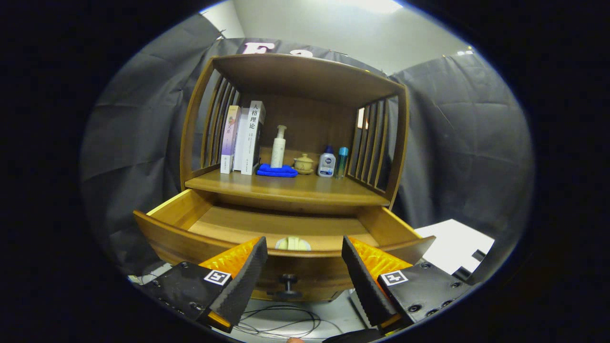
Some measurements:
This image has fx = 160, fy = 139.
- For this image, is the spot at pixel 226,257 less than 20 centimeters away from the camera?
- Yes
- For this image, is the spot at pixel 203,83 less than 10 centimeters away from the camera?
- No
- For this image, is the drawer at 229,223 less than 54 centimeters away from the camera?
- Yes
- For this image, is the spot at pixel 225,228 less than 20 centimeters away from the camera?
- No
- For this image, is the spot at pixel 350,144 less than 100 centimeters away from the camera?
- Yes
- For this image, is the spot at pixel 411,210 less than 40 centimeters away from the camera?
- No
